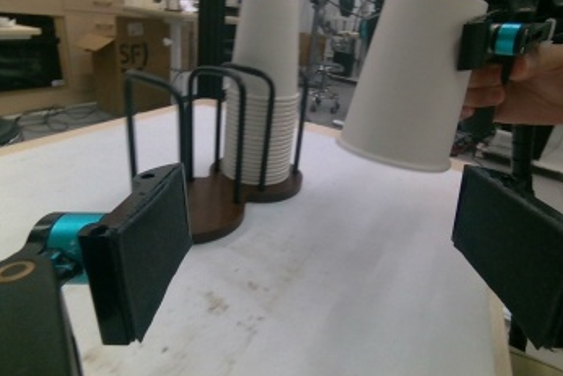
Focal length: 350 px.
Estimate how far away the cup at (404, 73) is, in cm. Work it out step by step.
Actual size ~ 5.7 cm
Endpoints: (362, 64), (466, 88)
Apparent size = sqrt((466 - 362)**2 + (88 - 64)**2) = 107 px
Distance from the camera = focal length * actual size / apparent size = 350 * 5.7 / 107 = 18.6 cm
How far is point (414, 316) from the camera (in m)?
0.25
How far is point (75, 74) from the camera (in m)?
2.65
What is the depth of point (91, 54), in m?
2.68
